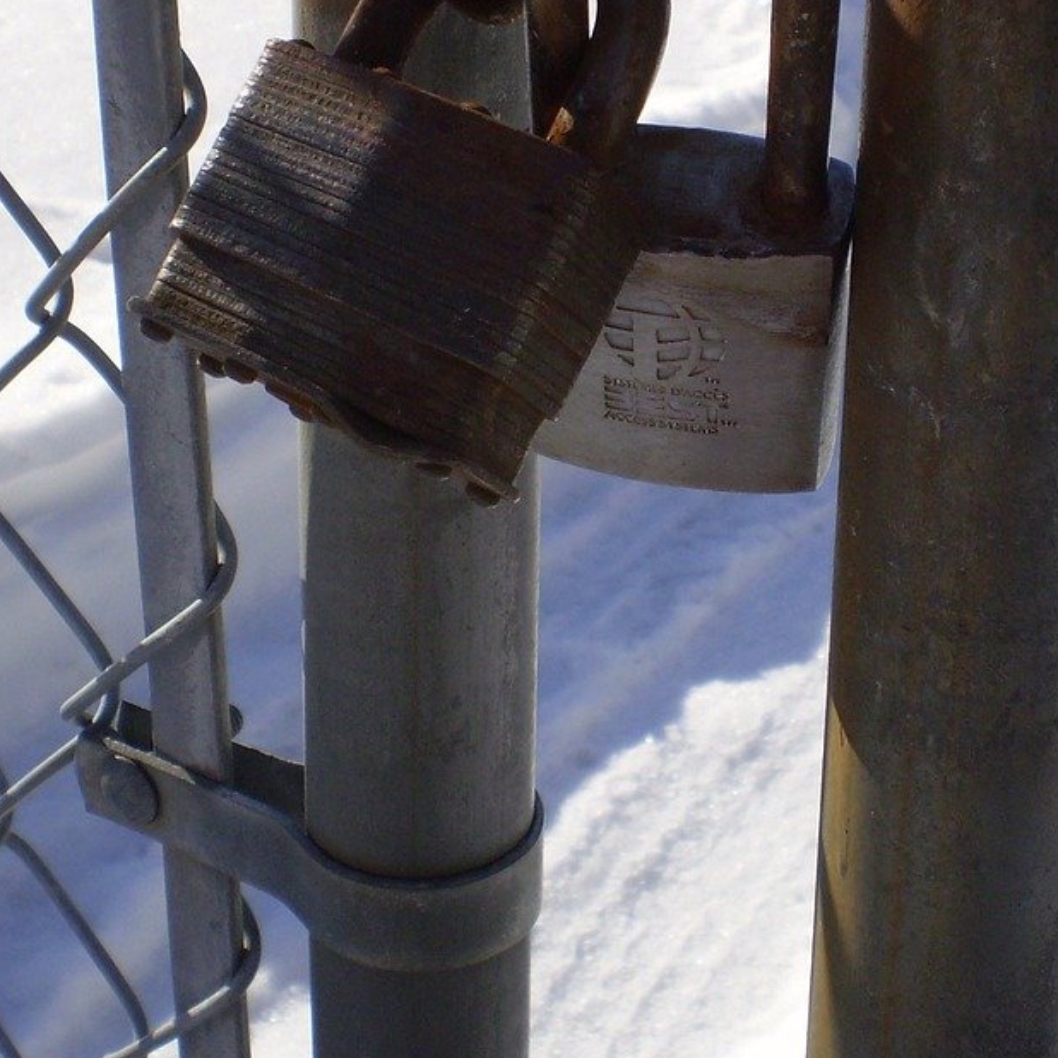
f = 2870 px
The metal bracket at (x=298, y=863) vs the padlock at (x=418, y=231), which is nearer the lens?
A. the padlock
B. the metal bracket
A
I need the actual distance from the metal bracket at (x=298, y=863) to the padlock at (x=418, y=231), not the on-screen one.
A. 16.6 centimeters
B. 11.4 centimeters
A
